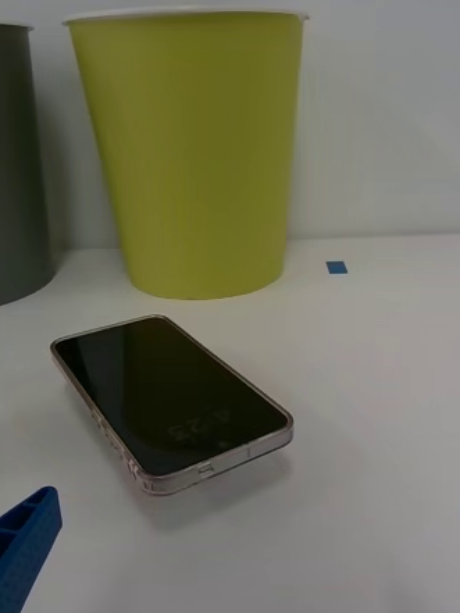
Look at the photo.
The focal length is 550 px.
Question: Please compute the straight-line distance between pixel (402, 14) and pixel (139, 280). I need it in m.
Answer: about 0.378 m

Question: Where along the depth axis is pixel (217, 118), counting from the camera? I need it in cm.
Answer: about 43.1 cm

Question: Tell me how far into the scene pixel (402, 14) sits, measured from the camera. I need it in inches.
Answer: about 22.0 in

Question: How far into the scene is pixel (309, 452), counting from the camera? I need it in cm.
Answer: about 29.7 cm

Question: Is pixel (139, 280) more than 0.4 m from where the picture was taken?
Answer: yes

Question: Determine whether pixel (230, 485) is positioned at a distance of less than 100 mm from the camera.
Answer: no

